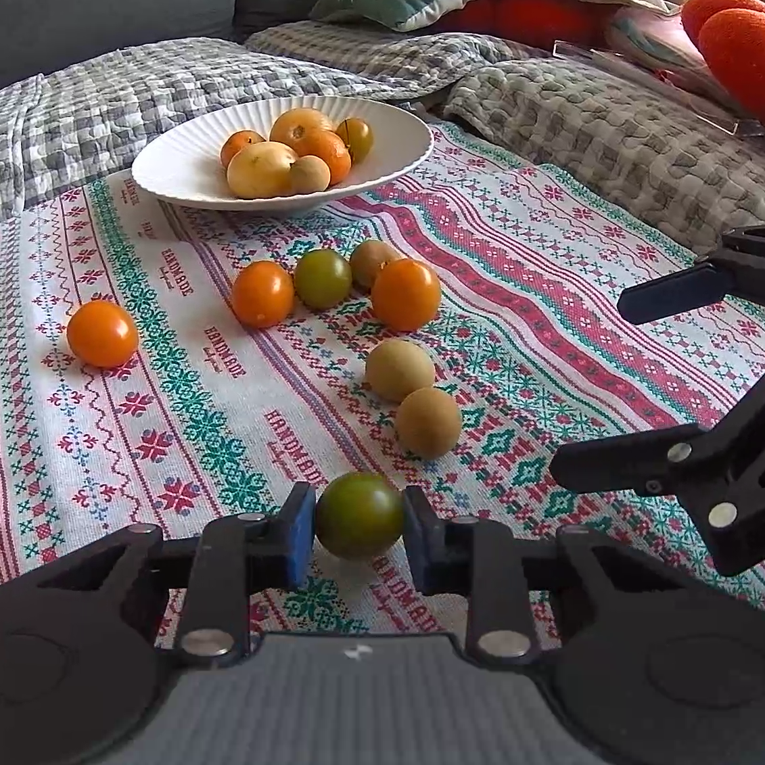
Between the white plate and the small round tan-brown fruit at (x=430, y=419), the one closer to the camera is the small round tan-brown fruit.
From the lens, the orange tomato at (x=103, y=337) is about 216 millimeters away.
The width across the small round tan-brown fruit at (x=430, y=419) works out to 25 millimeters.
